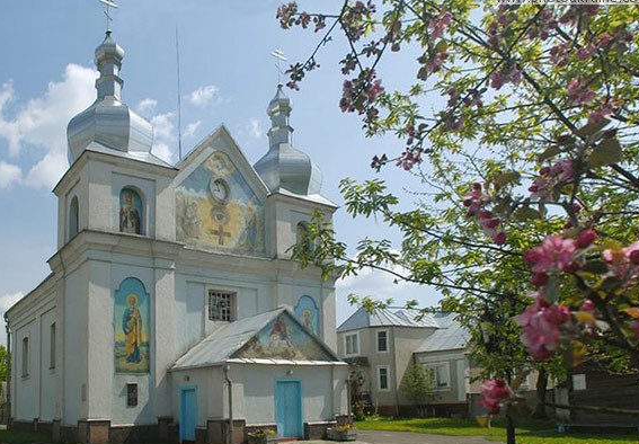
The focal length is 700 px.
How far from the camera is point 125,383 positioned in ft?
74.2

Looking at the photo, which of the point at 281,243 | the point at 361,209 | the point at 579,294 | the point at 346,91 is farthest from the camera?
the point at 281,243

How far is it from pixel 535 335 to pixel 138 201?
23.4 metres

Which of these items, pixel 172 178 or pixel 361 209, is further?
pixel 172 178

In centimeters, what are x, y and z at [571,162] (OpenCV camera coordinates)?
(119, -28, 333)

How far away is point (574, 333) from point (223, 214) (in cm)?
2539

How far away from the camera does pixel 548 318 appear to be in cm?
229

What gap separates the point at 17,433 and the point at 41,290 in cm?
584

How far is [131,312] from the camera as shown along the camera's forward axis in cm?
2332

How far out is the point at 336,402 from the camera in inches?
946

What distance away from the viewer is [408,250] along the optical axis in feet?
21.3

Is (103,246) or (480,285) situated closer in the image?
(480,285)

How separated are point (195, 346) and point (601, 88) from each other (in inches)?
832

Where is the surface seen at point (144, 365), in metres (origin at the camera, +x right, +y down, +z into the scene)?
(-5.79, 4.76, 23.24)

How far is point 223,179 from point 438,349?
67.7ft

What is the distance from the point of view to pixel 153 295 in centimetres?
2388

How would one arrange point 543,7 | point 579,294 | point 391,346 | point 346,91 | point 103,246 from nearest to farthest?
1. point 579,294
2. point 543,7
3. point 346,91
4. point 103,246
5. point 391,346

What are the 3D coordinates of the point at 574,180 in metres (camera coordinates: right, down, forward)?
(1.22, -0.20, 3.37)

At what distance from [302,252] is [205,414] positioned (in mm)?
16187

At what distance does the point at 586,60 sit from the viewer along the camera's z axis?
16.7 ft

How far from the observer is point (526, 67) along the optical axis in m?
6.05

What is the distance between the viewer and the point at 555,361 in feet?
19.0

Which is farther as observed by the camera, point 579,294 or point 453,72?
point 453,72
